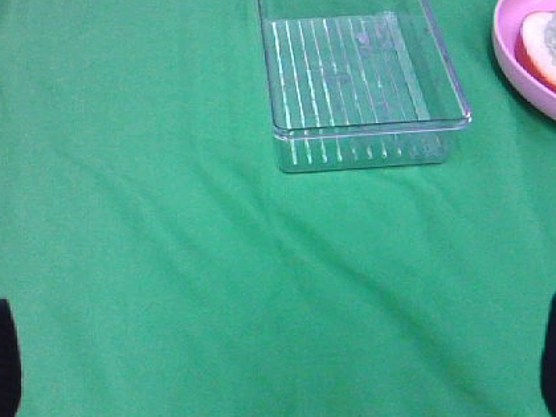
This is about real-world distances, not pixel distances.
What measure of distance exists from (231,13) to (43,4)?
16.4 centimetres

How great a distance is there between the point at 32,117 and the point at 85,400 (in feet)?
0.737

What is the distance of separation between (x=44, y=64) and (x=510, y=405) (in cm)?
41.4

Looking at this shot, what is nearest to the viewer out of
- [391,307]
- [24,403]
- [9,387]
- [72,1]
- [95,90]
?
[9,387]

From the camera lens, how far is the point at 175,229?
0.429 metres

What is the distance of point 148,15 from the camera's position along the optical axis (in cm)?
56.0

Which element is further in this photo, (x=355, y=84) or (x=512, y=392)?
(x=355, y=84)

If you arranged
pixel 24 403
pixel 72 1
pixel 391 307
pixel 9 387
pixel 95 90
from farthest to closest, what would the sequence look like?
1. pixel 72 1
2. pixel 95 90
3. pixel 391 307
4. pixel 24 403
5. pixel 9 387

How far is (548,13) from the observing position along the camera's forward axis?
0.532 m

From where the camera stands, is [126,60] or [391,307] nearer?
[391,307]

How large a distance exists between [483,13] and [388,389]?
358 millimetres

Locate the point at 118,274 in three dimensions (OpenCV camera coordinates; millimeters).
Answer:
(-99, 41, 410)

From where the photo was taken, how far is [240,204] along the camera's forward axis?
1.451 ft

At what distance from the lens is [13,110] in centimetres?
49.0

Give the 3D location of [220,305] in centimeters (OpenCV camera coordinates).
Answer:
(-3.5, 5.8, 39.8)

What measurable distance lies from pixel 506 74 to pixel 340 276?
8.65 inches

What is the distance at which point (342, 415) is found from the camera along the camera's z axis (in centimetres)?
36.2

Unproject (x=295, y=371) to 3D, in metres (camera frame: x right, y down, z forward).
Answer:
(0.010, 0.091, 0.376)

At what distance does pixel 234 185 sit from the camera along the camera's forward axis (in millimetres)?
452

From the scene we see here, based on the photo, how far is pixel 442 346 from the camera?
38.6 centimetres

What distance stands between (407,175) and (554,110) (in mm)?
121

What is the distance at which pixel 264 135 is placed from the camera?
0.480 metres

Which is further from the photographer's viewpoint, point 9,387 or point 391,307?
point 391,307
